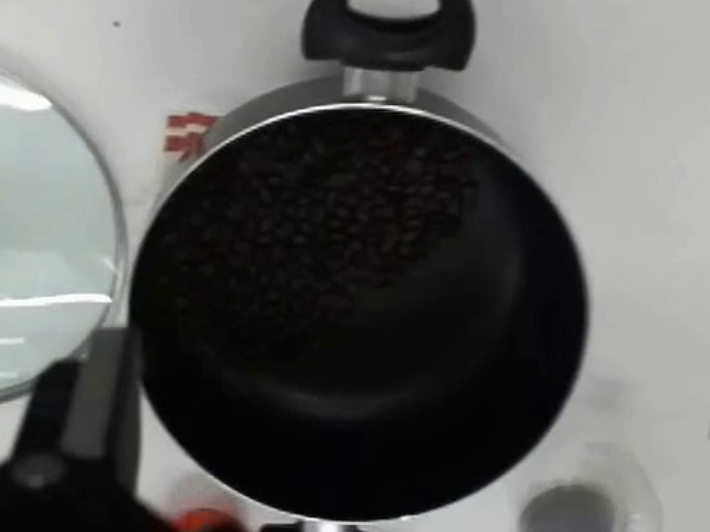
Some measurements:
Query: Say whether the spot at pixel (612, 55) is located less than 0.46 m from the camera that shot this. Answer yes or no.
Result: no
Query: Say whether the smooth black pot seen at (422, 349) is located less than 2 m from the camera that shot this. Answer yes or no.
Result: yes
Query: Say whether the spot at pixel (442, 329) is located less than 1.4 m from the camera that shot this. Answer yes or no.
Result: yes
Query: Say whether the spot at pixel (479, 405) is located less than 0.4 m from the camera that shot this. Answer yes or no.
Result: no
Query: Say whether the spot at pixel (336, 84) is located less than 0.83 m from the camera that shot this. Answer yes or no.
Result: yes
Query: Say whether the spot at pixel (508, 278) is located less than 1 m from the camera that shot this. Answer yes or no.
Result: yes
